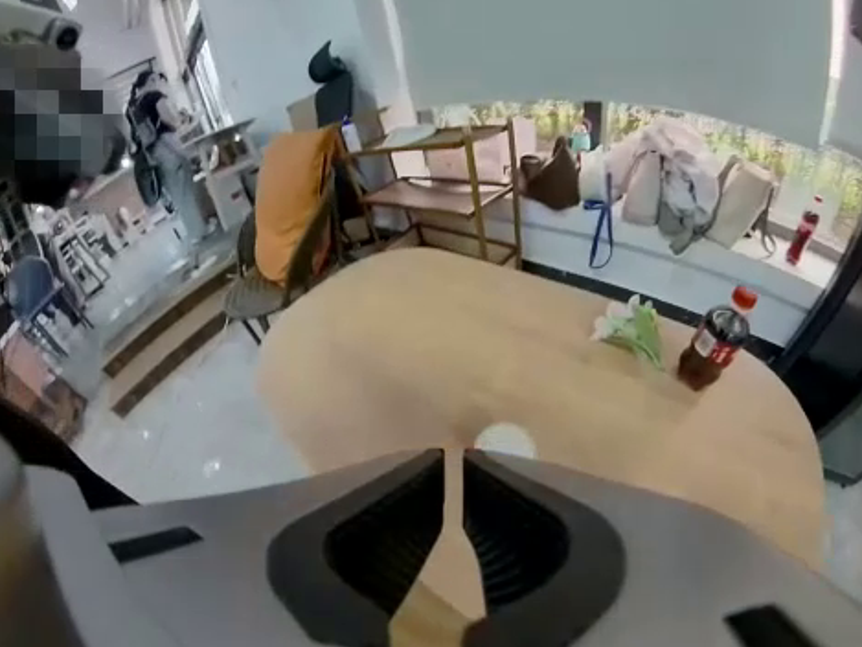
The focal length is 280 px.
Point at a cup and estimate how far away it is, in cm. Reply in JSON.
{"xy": [500, 442], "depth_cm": 25.2}
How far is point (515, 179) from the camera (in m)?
0.944
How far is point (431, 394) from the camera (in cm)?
38.6
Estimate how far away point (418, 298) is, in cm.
55.1
